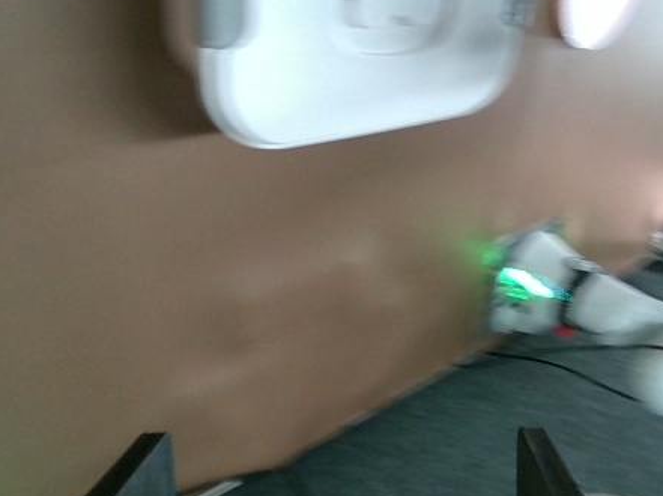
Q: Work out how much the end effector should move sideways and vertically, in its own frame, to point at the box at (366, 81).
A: left 0.3 inches and up 6.0 inches
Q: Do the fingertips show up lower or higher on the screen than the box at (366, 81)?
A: lower
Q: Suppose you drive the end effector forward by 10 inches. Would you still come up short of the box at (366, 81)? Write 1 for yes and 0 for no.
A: 1
